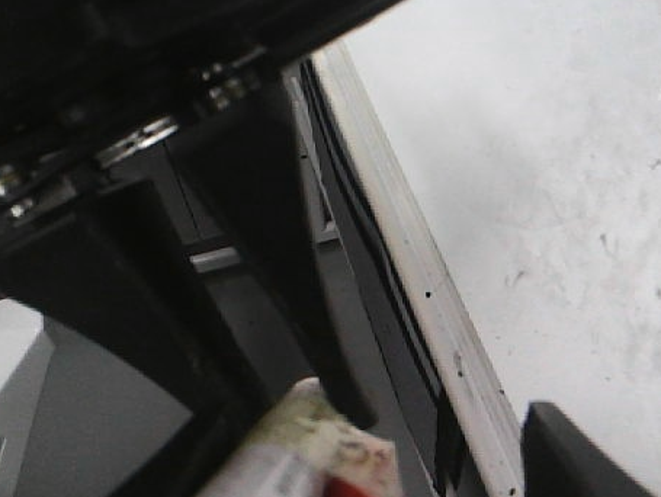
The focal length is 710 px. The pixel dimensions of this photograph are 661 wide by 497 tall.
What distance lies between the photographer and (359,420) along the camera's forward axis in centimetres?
14.6

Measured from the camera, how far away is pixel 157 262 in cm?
14.5

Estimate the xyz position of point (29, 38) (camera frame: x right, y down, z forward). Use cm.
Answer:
(-4.3, -3.0, 10.8)

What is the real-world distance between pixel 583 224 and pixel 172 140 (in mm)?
145

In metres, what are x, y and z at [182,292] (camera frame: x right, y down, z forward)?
(-0.030, 0.009, 0.148)

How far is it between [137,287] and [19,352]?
0.999 ft

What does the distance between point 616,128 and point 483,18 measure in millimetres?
83

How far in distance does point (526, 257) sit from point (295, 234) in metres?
0.12

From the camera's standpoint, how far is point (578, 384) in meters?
0.21

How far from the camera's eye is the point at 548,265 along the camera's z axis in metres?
0.23

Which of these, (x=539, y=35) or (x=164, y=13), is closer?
(x=164, y=13)

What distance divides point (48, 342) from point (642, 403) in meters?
0.33

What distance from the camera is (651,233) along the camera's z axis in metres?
0.20

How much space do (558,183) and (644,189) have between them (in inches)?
1.22

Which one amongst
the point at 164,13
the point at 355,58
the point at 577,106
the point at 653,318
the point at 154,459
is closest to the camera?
the point at 154,459

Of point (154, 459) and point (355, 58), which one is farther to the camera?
point (355, 58)

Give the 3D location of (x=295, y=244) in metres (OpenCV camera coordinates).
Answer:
(-0.007, -0.001, 0.138)

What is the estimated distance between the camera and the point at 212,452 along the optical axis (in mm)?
96

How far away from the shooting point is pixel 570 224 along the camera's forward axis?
225 millimetres

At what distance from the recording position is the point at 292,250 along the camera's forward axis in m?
0.14

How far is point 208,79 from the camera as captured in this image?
120 mm

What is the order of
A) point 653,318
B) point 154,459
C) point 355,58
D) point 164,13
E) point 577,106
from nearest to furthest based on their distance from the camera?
point 154,459, point 164,13, point 653,318, point 577,106, point 355,58

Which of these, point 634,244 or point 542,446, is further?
point 634,244
